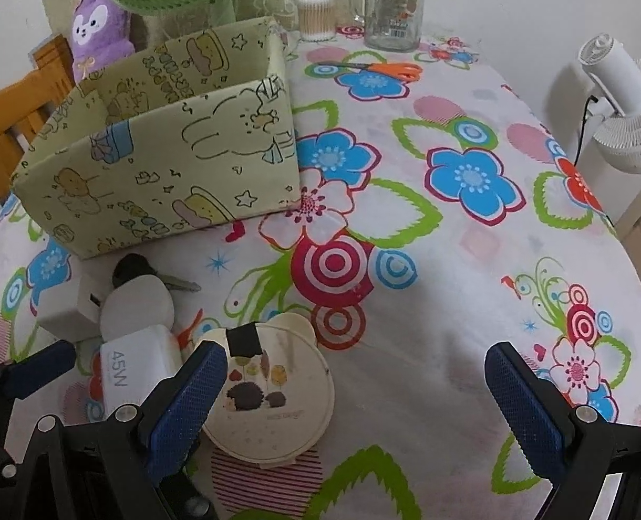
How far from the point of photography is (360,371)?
0.521 ft

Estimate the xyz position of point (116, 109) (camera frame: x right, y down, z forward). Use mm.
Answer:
(-208, -146, 250)

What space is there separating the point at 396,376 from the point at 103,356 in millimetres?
159

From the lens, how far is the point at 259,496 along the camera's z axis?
0.127 metres

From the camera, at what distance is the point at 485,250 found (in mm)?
189

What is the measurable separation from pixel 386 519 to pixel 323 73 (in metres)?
0.409

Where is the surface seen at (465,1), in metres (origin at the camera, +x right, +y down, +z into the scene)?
(0.239, -0.458, 0.390)

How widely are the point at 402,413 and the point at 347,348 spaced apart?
0.045 m

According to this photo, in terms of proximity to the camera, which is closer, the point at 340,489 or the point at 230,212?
the point at 340,489

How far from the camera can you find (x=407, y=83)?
31.2 centimetres

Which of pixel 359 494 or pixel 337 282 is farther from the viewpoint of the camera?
pixel 337 282

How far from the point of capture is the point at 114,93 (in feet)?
0.774

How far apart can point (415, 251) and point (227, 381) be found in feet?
0.438

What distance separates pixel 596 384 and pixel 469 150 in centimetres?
20.8

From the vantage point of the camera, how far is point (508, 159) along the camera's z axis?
235mm

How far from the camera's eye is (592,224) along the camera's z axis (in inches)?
7.50

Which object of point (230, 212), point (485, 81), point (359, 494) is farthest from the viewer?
point (485, 81)

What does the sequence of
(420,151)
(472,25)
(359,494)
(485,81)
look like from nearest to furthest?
1. (359,494)
2. (420,151)
3. (485,81)
4. (472,25)

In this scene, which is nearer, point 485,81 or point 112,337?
point 112,337

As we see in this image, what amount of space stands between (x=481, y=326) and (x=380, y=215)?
0.097 metres

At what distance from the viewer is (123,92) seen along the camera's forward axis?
0.238 meters

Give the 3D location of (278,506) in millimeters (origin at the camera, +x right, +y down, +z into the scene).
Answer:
(-24, 120, 124)

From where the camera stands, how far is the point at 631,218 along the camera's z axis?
2.537ft
